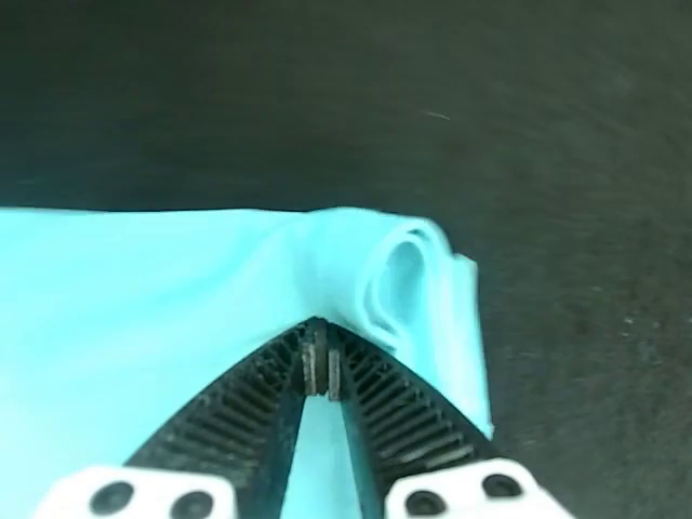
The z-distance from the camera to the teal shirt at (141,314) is 5.3 inches.
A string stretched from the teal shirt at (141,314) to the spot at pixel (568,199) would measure 4.7 inches.
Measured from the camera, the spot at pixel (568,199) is 5.1 inches away.
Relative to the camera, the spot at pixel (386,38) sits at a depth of 5.1 inches.
